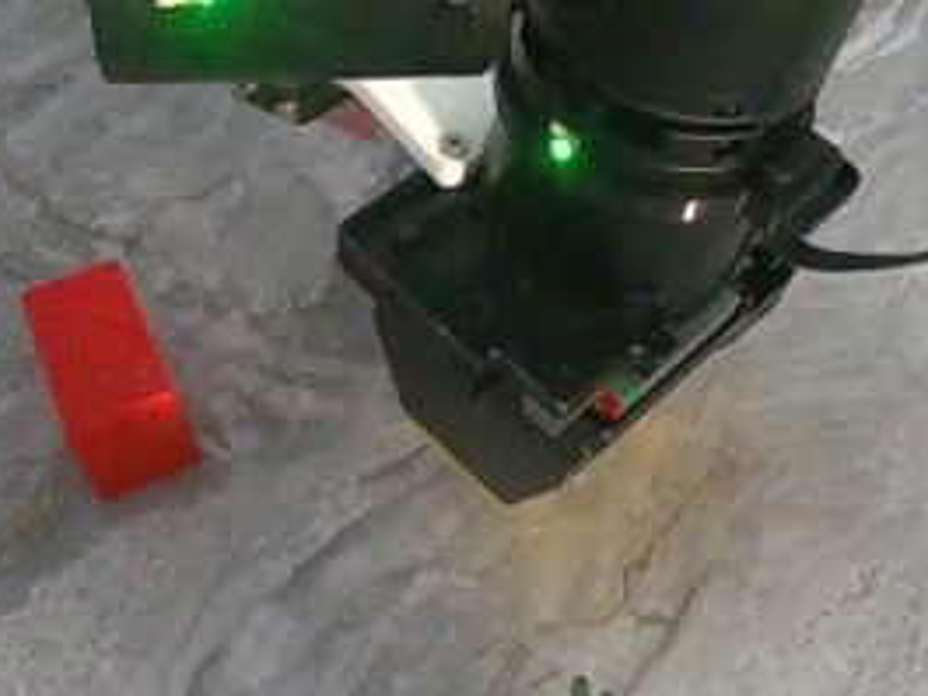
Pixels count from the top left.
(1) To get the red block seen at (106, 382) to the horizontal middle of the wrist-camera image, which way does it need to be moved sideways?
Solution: right
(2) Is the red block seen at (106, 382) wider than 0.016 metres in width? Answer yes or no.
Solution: yes
